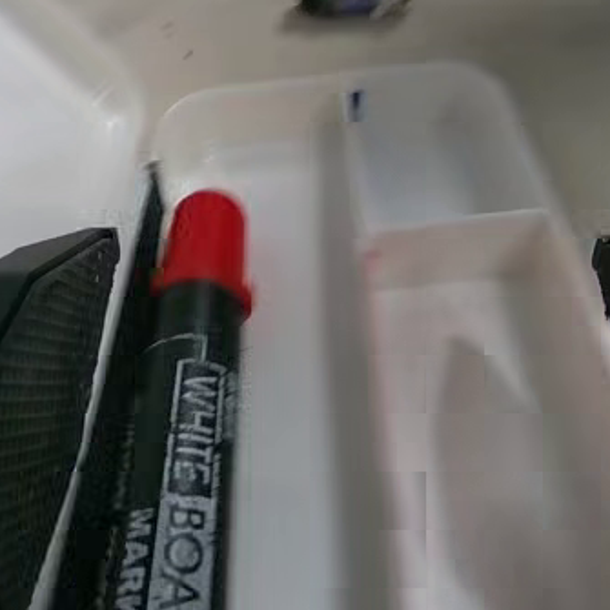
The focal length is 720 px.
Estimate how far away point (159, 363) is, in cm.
14.1
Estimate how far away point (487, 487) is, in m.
0.131
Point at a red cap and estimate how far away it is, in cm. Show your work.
Pixel: (203, 248)
Edges: (168, 237), (247, 257)
Size in the image = √((247 − 168)² + (257 − 237)²) = 81 px
True size ≈ 1.9 cm
Distance from the camera = focal length × true size / size in the image = 720 × 1.9 / 81 = 16.9 cm
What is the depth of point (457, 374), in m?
0.151
